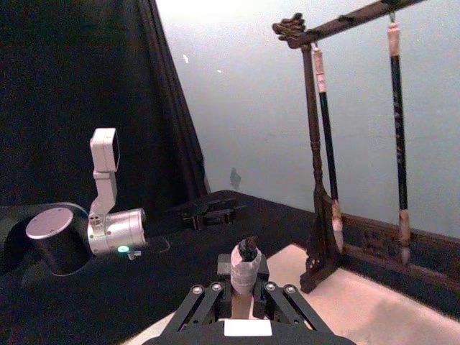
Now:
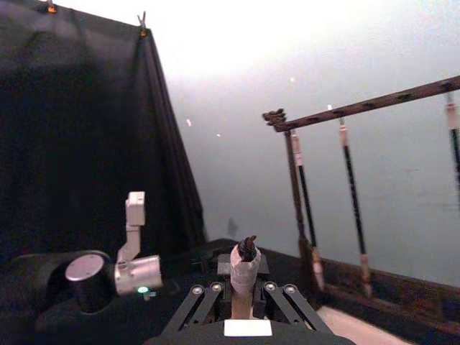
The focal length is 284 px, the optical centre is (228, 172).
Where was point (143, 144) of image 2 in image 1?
[134, 84]
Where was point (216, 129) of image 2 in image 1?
[217, 63]
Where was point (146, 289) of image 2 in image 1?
[127, 248]
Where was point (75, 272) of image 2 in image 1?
[36, 229]
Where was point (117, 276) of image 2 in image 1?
[90, 233]
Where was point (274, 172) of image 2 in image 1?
[284, 112]
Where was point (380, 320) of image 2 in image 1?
[411, 287]
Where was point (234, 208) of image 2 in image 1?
[237, 156]
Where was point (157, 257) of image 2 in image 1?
[139, 211]
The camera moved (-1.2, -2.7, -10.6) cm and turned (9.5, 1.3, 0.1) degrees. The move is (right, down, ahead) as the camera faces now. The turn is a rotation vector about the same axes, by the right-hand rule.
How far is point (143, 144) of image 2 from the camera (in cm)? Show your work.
Match in image 1: (134, 84)
Lens distortion: small
Corrected for the turn = (134, 84) rotated by (-9.5, -1.3, -0.1) degrees = (130, 133)
Shift in x = 130 − 143 = -13 px
Pixels from centre = 130 − 228 = -98 px
Depth = (focal length × move right − pixels from centre × move ahead) ÷ shift = (284 × (-1.2) − (-98) × (-10.6)) ÷ (-13) = (-340.8 − 1038.8) ÷ (-13) = -1379.6 ÷ (-13) = 106.1 cm
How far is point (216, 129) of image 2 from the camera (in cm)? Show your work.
Match in image 1: (217, 63)
Lens distortion: small
Corrected for the turn = (217, 63) rotated by (-9.5, -1.3, -0.1) degrees = (211, 114)
Shift in y = 114 − 129 = -15 px
Pixels from centre = 114 − 172 = -58 px
Depth = (focal length × move down − pixels from centre × move ahead) ÷ shift = (284 × (-2.7) − (-58) × (-10.6)) ÷ (-15) = (-766.8 − 614.8) ÷ (-15) = -1381.6 ÷ (-15) = 92.1 cm
